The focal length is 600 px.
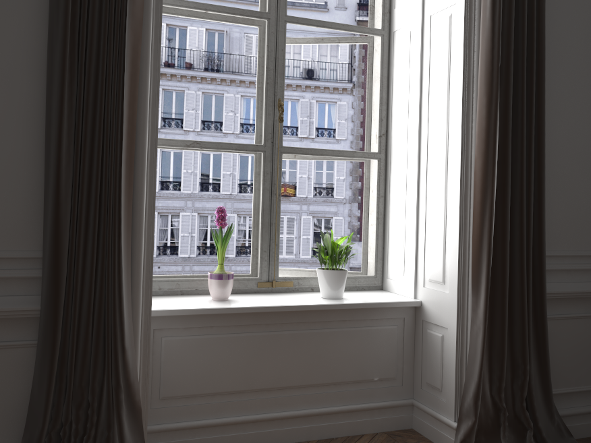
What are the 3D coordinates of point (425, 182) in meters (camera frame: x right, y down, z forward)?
(0.70, -0.21, 3.22)

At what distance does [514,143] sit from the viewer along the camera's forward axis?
9.58 feet

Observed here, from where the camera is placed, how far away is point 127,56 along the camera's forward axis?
2.21 metres

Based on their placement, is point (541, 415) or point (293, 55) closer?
point (541, 415)

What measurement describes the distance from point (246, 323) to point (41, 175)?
121 centimetres

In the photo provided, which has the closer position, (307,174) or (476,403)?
(476,403)

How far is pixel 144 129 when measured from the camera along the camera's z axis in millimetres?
2308

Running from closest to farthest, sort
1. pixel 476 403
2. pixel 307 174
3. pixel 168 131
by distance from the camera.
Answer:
1. pixel 476 403
2. pixel 168 131
3. pixel 307 174

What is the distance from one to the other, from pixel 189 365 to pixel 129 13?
1598 millimetres

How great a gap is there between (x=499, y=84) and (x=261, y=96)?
128 centimetres

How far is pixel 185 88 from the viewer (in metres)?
5.95

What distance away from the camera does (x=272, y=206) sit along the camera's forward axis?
129 inches

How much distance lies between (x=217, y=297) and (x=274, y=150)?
0.86 m

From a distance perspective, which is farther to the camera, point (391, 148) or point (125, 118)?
point (391, 148)

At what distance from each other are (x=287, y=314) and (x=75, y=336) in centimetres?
112

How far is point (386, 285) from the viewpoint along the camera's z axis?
355cm

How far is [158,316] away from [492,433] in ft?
5.36

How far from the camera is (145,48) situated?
2292mm

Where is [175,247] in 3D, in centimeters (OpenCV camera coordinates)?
(-121, 26, 600)

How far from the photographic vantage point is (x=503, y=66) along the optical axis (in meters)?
2.86

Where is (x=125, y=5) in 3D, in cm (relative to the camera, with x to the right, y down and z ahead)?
(-65, -83, 223)

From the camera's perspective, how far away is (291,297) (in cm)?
321

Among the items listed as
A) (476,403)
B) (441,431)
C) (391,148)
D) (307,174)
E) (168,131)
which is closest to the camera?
(476,403)
